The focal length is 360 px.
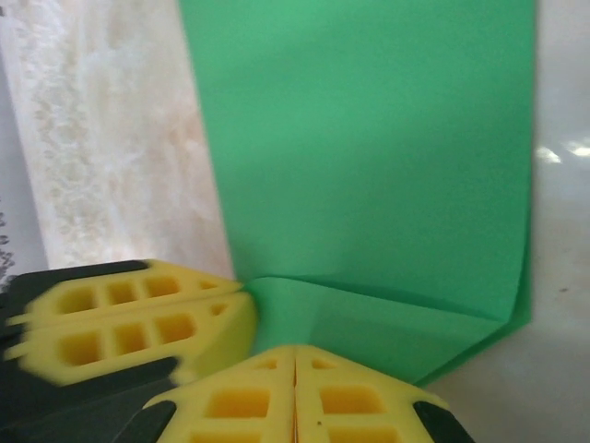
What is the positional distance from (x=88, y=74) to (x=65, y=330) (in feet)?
0.619

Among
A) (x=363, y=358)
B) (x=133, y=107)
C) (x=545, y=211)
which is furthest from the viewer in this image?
(x=133, y=107)

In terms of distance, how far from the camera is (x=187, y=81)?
0.444 feet

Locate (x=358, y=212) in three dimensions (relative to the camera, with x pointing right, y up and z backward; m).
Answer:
(0.015, 0.003, -0.086)

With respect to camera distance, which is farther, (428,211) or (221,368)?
(221,368)

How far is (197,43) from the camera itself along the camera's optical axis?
12.6 centimetres

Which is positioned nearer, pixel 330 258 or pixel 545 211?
pixel 545 211

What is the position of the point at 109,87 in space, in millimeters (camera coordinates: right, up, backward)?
(-102, 76, -197)

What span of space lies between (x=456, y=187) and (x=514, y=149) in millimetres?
12

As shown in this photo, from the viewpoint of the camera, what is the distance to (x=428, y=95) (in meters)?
0.069

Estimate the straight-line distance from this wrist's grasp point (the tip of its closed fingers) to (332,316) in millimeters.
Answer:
15

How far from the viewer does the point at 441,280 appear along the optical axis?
0.242ft

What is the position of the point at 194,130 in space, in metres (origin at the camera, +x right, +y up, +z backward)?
(-0.038, 0.036, -0.138)

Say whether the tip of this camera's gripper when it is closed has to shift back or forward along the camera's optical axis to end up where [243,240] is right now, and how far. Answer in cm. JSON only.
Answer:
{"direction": "forward", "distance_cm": 3.1}

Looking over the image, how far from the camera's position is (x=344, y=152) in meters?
0.086

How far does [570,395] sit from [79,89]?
11.20 inches

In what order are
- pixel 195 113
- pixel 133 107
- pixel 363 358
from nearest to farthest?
pixel 363 358 < pixel 195 113 < pixel 133 107

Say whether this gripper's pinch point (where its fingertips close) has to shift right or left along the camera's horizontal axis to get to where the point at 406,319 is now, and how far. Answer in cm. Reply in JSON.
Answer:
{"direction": "right", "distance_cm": 2.4}

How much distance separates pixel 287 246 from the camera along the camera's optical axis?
0.352ft

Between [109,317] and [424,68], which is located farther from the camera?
[109,317]

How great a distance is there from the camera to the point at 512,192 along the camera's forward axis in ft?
0.202

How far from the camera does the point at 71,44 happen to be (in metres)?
0.233

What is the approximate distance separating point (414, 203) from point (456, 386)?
4.0cm

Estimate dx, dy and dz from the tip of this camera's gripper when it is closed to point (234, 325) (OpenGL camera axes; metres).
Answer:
(-0.018, 0.007, -0.010)

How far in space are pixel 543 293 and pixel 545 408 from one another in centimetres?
2.2

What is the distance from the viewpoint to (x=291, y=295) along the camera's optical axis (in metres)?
0.108

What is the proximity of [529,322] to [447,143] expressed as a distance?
0.036m
